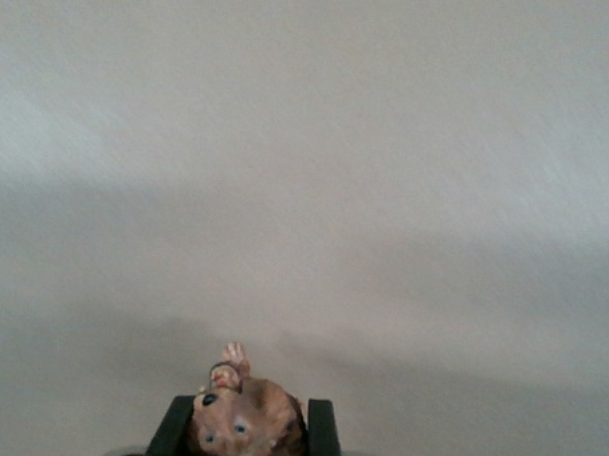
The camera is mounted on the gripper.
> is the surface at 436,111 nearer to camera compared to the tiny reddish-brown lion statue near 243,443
No.
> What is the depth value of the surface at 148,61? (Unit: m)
About 0.229 metres from the camera.
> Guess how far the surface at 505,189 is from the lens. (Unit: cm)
I'd estimate 22.6 centimetres.
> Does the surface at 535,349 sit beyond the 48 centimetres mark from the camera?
No.
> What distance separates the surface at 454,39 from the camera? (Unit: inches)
I'd say 8.8 inches.
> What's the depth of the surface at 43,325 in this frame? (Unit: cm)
I'd estimate 23.7 centimetres.
